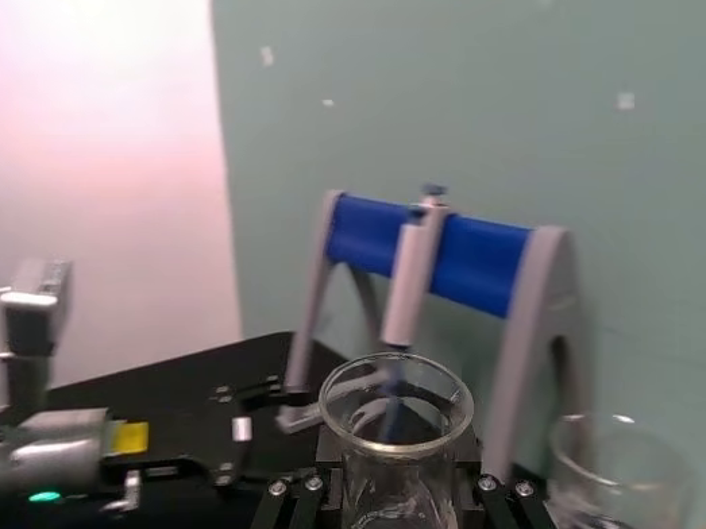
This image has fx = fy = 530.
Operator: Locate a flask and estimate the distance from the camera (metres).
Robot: [396, 402], 0.164 m
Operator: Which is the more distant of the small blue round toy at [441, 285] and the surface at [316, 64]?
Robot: Not found
